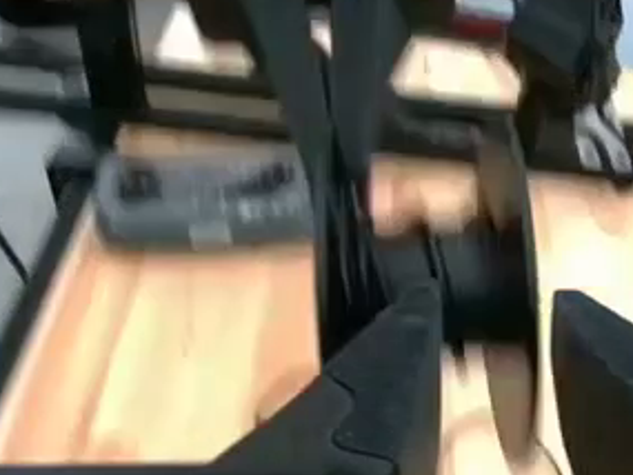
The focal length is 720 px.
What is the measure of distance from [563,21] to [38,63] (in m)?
0.444

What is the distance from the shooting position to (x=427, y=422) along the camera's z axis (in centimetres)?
8.3

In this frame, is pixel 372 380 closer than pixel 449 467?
Yes

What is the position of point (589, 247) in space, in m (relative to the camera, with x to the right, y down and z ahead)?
(0.227, 0.009, 0.570)

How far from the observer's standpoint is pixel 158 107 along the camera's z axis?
0.623 meters

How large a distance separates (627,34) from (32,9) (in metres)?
1.810

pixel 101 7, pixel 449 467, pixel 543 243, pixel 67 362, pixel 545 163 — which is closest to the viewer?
pixel 101 7

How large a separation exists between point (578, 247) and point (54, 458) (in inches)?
15.76

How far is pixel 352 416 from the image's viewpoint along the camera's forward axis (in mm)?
67

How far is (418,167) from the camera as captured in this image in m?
0.618

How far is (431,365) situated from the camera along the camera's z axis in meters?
0.080

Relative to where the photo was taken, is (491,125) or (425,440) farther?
(491,125)

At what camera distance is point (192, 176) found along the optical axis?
0.559 metres

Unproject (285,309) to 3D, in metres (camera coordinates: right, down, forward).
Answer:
(-0.019, 0.050, 0.517)

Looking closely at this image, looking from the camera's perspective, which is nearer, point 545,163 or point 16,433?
point 16,433

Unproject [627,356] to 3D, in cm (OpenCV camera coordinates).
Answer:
(3.5, 1.3, 7.7)

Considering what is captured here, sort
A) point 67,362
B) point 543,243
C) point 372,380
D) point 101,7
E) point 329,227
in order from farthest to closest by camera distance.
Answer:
point 543,243
point 67,362
point 101,7
point 329,227
point 372,380

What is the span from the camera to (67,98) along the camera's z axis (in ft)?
2.014

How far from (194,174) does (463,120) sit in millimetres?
246

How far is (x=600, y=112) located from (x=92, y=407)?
469 millimetres

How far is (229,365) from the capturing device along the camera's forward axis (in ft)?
1.597

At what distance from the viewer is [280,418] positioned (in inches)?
2.65

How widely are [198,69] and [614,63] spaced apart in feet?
1.180
